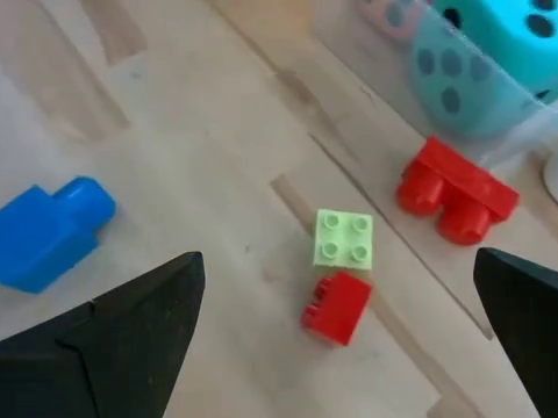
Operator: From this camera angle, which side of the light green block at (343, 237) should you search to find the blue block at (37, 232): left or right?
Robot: Left
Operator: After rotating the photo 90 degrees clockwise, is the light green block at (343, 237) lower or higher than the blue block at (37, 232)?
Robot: Lower
